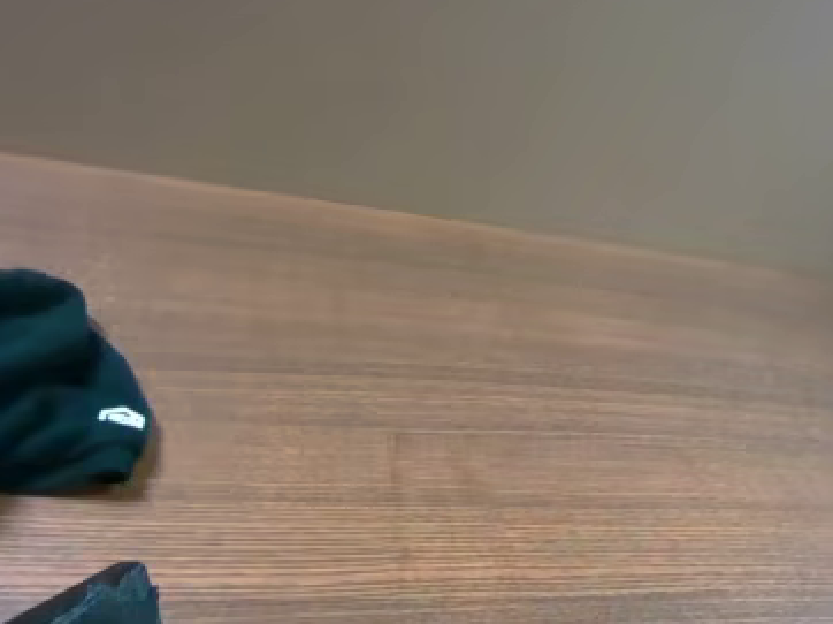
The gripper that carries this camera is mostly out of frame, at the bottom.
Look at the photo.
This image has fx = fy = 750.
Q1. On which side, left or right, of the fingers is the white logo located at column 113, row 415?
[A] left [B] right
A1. A

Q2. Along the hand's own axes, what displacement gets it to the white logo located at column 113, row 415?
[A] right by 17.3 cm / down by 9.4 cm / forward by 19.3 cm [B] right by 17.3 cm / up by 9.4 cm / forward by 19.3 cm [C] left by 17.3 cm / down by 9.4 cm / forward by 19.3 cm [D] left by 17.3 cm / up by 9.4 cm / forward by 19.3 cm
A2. C

